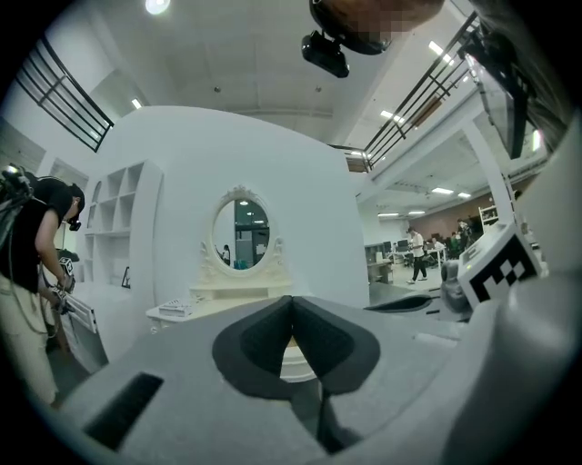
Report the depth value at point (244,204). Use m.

1.06 meters

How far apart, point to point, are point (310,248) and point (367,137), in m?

5.37 meters

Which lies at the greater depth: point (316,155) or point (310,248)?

point (316,155)

